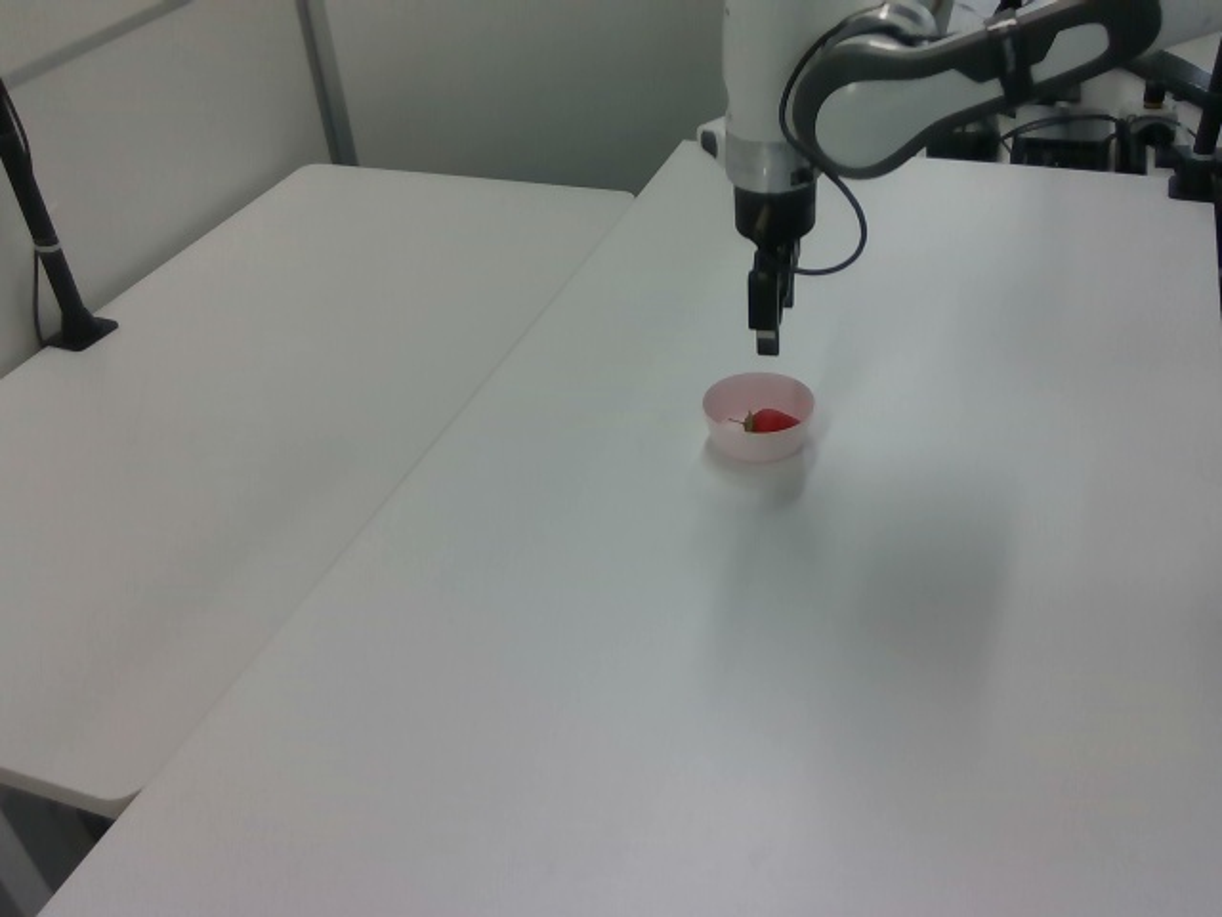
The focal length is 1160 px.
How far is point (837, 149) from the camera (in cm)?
88.1
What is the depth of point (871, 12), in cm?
92.1
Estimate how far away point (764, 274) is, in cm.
104.9
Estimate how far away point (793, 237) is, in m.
1.054
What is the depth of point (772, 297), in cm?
105.5
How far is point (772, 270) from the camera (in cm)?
106.9
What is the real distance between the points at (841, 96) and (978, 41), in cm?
10.1
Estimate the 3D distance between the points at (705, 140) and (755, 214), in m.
0.091
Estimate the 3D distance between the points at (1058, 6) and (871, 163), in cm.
16.3
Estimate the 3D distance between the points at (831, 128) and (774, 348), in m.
0.285
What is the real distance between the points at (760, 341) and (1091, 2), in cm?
41.5
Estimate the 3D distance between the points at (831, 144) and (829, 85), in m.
0.043
